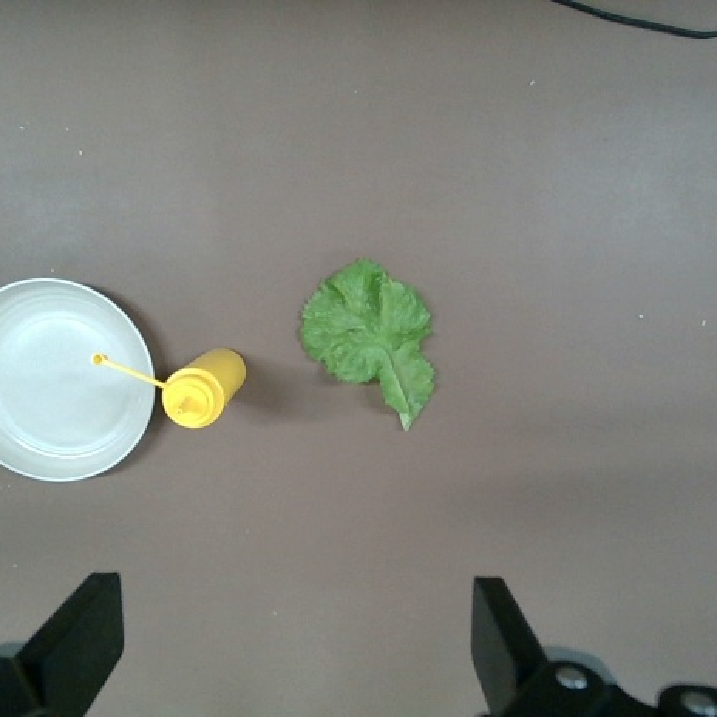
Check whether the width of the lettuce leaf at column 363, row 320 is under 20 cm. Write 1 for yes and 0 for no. 1
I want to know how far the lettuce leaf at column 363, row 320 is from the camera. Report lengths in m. 0.574 m
